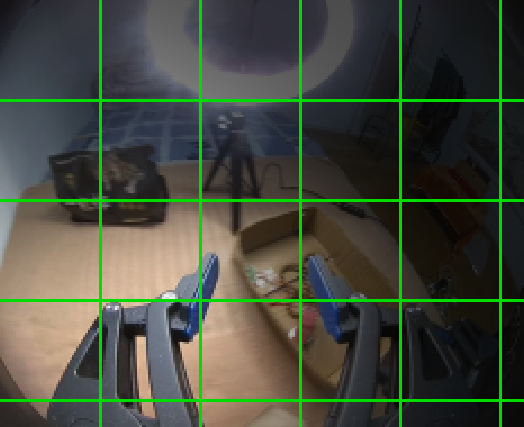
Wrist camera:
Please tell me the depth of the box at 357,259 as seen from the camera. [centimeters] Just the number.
29.8

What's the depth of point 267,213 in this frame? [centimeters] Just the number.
40.7

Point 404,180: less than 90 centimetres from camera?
no

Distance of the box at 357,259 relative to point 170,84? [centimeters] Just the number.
101.2

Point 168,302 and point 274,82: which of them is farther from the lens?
point 274,82

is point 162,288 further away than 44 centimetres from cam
no

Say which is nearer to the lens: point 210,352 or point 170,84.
point 210,352

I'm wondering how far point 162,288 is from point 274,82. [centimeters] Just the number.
32.7

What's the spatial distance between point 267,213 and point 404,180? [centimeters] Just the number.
167.1

